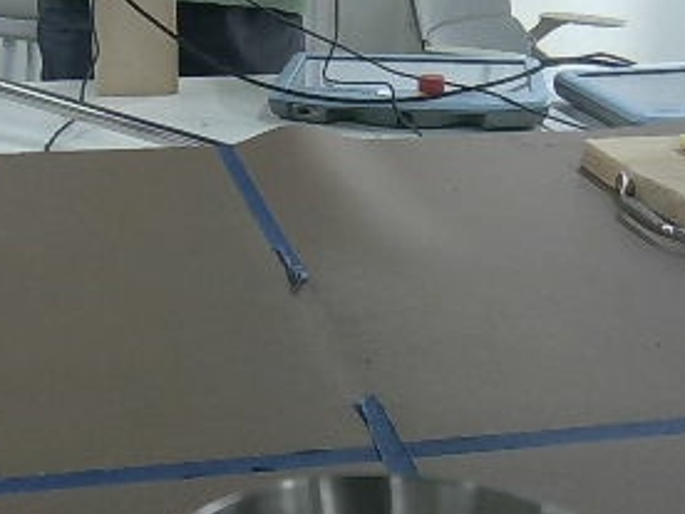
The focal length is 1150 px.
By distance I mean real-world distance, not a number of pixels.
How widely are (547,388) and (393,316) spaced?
0.09 meters

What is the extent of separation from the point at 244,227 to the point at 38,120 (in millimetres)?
669

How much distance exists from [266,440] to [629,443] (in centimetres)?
12.8

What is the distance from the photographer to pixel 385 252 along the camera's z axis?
0.58 meters

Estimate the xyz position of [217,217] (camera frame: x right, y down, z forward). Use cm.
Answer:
(-6.8, -2.1, 62.6)

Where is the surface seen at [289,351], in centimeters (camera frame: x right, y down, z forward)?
(-2.2, 3.9, 46.9)

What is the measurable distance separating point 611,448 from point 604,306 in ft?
0.43

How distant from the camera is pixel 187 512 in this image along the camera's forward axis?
357 millimetres

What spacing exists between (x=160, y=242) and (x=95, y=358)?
0.14 metres

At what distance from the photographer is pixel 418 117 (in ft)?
3.99

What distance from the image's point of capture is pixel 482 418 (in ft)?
1.39

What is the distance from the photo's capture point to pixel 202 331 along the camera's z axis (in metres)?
0.48

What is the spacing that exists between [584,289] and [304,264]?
0.436ft

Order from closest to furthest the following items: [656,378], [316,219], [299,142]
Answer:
[656,378] < [316,219] < [299,142]

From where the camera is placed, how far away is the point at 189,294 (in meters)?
0.52

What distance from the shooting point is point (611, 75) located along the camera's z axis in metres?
1.35

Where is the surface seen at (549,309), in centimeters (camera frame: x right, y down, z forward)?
(9.2, 2.3, 52.0)

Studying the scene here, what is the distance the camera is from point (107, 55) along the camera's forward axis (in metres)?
1.30

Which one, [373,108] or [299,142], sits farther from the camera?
[373,108]

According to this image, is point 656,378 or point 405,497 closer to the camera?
point 405,497

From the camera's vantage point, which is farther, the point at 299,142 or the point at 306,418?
the point at 299,142

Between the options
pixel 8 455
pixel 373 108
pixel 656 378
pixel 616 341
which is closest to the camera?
pixel 8 455

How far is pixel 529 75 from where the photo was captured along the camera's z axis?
132.8 centimetres
